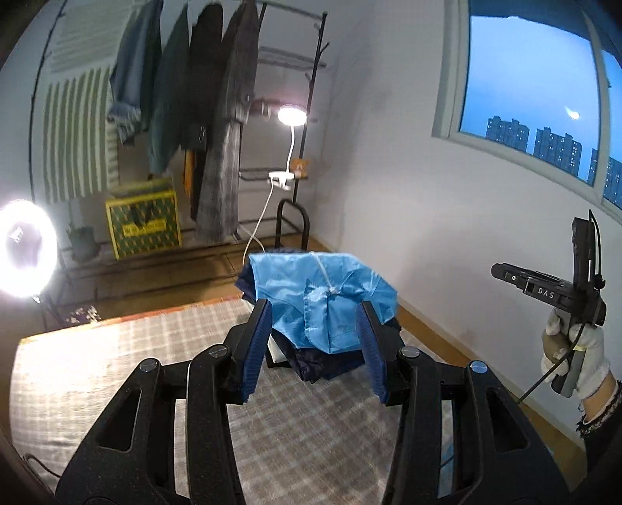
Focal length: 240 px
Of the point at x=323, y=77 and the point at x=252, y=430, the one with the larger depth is the point at x=323, y=77.
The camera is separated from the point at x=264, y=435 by 0.34m.
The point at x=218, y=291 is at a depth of 1.17m.
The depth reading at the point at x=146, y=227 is 0.89m.
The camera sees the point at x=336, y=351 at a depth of 0.41m.
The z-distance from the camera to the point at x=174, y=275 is 1.19m.
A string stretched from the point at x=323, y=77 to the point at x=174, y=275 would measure 1.70m.
